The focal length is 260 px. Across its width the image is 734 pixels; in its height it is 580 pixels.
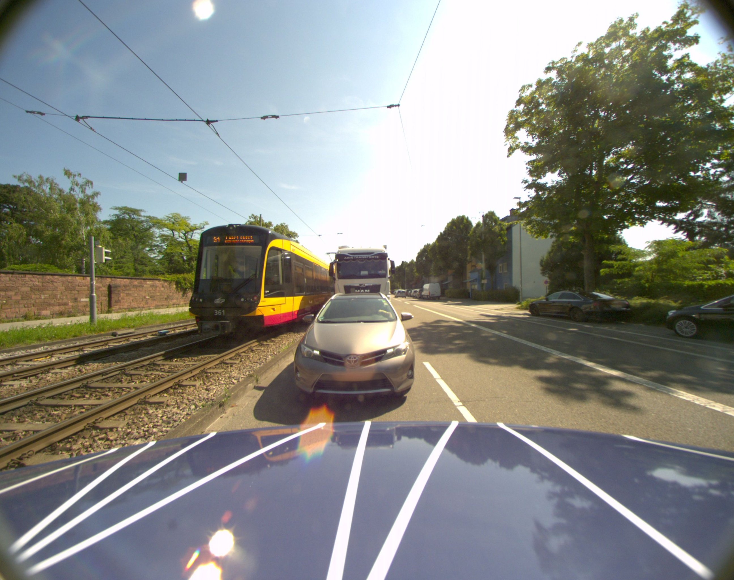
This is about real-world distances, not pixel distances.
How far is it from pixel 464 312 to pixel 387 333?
48.7 feet

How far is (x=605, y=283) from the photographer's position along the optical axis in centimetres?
1884

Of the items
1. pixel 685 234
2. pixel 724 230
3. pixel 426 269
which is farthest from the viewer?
pixel 426 269

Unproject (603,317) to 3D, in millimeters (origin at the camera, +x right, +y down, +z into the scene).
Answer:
(10032, 1060, 10997)

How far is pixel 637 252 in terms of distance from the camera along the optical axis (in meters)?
16.7

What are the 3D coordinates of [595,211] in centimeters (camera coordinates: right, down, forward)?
(1188, -422, 1348)

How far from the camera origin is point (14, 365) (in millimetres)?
5660

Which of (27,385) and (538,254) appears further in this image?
(538,254)

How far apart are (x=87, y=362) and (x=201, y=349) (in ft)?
7.99

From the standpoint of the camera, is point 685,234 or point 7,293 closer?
point 7,293

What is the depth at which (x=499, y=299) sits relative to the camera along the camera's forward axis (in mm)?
31671

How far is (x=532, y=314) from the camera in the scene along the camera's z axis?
15.0 meters

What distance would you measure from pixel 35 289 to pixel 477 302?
33.5 metres

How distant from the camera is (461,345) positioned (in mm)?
7332

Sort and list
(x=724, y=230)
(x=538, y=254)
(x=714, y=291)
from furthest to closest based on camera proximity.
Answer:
1. (x=538, y=254)
2. (x=724, y=230)
3. (x=714, y=291)

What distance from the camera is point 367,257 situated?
10.9 meters

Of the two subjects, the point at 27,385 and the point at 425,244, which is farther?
the point at 425,244

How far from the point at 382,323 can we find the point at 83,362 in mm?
6655

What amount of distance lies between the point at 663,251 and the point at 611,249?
11.1ft

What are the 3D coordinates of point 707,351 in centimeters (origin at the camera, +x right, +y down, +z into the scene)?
(897, 155, 682)

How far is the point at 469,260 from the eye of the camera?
40.2m

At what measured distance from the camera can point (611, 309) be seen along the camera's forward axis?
11085mm

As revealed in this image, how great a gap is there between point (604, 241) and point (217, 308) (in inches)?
987
